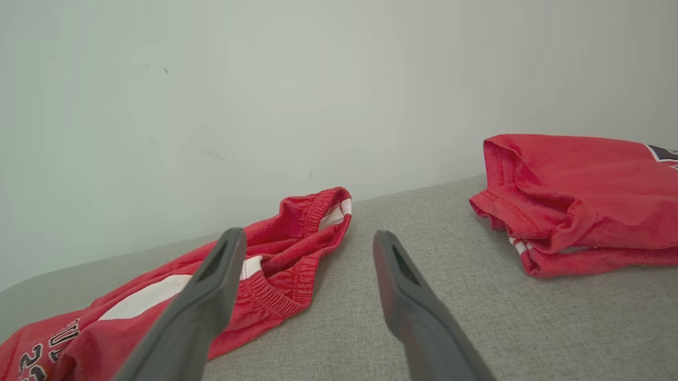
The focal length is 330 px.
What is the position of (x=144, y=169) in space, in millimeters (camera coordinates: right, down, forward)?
(-380, -41, 610)

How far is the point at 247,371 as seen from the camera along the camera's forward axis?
0.763 feet

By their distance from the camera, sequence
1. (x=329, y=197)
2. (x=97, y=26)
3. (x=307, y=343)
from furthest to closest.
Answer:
(x=97, y=26) → (x=329, y=197) → (x=307, y=343)

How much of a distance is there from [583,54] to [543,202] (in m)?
0.393

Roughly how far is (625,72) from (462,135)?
0.260 m

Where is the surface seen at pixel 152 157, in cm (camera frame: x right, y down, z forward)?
(-35.8, -6.2, 60.1)

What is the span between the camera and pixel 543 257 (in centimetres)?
24.5

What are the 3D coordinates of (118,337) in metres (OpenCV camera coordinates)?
(-0.160, 0.107, 0.223)

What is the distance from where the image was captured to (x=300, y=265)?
11.23 inches

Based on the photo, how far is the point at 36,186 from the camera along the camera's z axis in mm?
628

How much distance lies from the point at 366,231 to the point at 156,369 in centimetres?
30.9

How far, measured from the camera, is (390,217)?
37.9cm

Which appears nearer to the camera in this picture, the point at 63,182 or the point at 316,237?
the point at 316,237

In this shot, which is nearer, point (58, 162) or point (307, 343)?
point (307, 343)

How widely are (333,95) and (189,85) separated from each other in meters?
0.249

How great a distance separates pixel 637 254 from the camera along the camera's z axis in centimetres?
23.4

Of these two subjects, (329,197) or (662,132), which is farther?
(662,132)

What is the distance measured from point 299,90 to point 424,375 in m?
0.533

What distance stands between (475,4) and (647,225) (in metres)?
0.407

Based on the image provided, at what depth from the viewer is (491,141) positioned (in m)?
0.366

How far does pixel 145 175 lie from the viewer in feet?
2.017

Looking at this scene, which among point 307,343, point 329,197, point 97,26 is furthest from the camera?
point 97,26

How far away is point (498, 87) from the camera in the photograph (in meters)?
0.552
